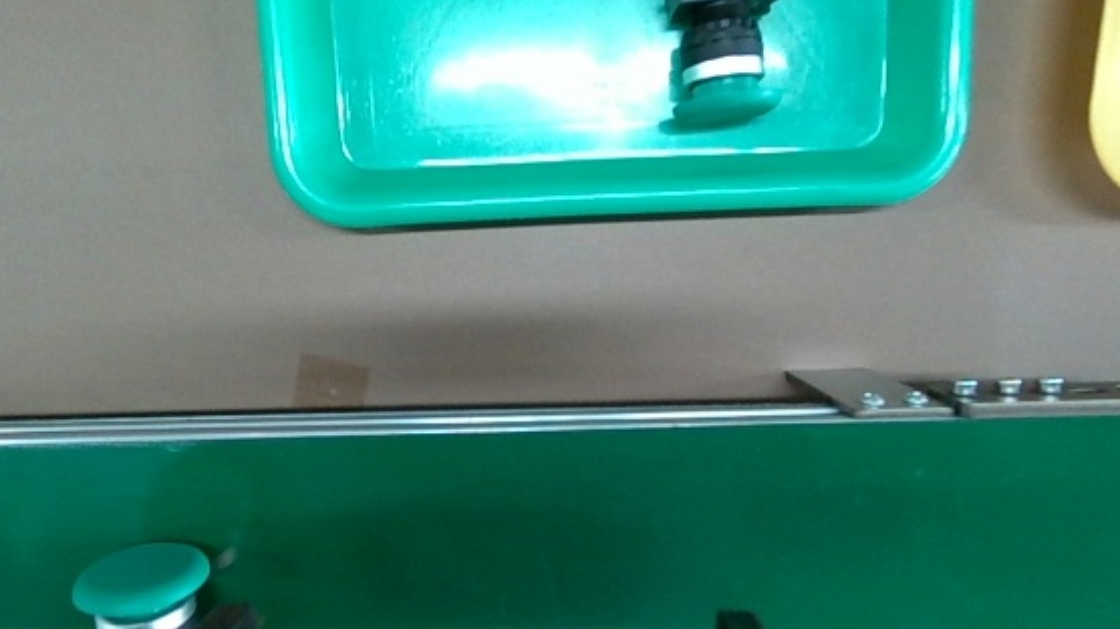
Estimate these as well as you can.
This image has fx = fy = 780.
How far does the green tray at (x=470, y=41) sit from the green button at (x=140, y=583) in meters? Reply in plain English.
That's roughly 0.224 m.

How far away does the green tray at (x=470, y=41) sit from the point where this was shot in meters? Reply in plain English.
Roughly 0.300 m from the viewpoint.

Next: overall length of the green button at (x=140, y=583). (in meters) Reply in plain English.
I'd put the green button at (x=140, y=583) at 0.042 m.

